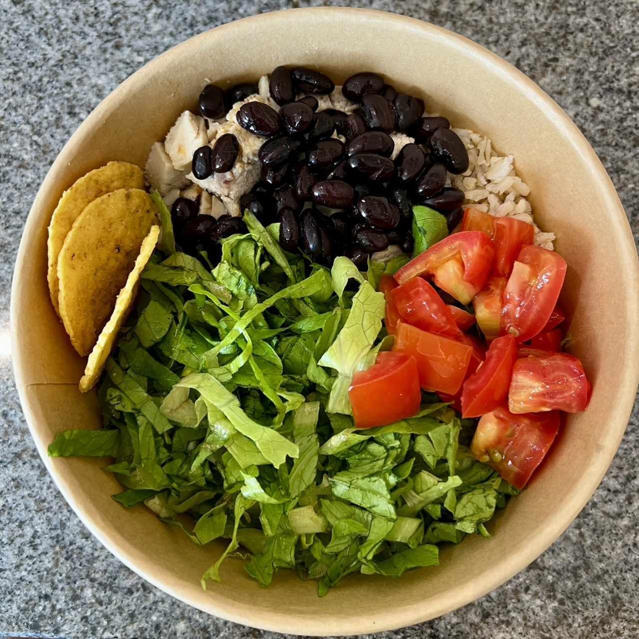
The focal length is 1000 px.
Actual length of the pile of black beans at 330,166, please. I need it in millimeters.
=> 76mm, roughly.
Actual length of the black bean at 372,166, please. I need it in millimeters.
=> 13mm, roughly.
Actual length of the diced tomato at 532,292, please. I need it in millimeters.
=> 25mm, roughly.
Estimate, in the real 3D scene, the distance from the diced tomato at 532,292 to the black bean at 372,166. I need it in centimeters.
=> They're about 5.5cm apart.
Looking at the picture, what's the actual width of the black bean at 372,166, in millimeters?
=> Roughly 7mm.
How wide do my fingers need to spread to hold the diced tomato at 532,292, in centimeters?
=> roughly 1.4cm
